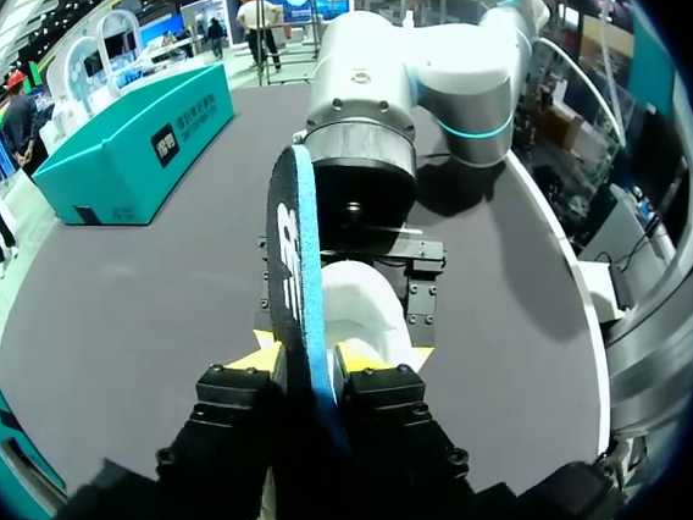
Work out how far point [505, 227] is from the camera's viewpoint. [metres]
0.308 metres.

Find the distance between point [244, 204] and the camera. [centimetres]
31.2 centimetres.

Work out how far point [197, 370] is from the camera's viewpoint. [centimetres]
18.6 centimetres.

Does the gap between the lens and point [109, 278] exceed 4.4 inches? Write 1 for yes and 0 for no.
1

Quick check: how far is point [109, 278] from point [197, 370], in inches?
7.6 inches.

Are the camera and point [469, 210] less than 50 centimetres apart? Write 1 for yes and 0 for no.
1

